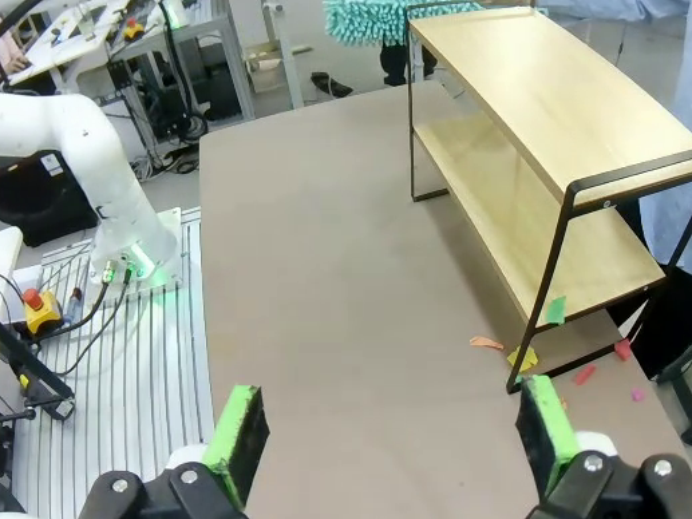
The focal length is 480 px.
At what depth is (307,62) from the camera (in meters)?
3.07

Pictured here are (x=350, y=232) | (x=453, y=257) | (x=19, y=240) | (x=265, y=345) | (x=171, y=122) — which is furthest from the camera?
(x=171, y=122)

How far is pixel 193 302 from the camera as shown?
3.131 feet

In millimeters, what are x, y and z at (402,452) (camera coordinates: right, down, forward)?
(70, 246, 576)

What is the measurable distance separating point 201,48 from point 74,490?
276.2 centimetres

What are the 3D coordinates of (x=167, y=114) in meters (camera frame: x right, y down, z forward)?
(-0.979, -0.787, 2.430)

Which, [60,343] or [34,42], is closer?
[60,343]

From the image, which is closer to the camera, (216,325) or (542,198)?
(542,198)

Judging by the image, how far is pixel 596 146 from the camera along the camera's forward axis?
1.285ft

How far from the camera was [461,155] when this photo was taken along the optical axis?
67.7cm

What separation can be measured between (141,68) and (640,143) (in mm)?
2583

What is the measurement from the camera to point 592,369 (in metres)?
0.60

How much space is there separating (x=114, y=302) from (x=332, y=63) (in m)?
2.51

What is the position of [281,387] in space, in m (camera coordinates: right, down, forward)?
(-0.091, 0.180, 0.657)

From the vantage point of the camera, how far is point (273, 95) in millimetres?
2950

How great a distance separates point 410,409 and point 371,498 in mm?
130

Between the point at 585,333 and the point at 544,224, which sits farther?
the point at 585,333

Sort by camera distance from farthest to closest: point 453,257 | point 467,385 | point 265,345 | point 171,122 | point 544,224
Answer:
1. point 171,122
2. point 453,257
3. point 265,345
4. point 467,385
5. point 544,224

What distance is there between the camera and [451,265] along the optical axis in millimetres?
759

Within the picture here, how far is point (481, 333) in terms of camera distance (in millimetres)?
671

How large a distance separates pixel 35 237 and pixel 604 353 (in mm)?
2703

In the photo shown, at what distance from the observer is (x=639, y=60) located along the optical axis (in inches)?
112.63

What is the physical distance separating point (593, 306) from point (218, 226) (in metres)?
0.66
